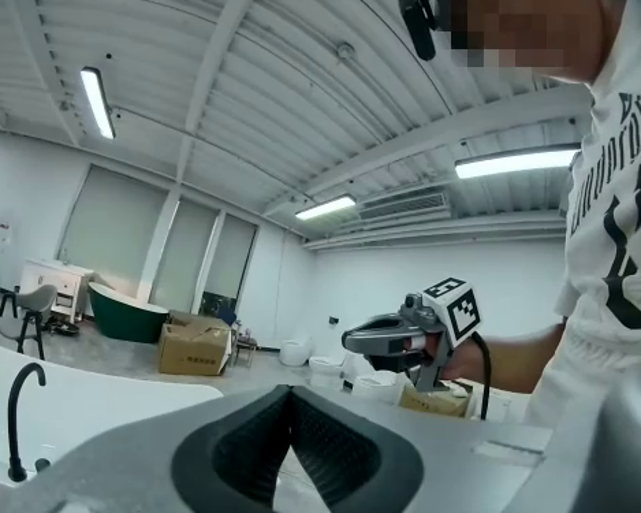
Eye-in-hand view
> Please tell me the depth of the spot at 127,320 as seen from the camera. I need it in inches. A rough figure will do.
That's 80 in.
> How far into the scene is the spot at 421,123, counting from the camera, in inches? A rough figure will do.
68 in from the camera.
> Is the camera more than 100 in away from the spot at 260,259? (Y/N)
Y.
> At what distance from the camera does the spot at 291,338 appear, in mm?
Roughly 4549 mm from the viewpoint.
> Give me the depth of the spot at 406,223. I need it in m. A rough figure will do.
Around 3.08 m.
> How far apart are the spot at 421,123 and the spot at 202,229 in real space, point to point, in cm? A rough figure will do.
About 381 cm.
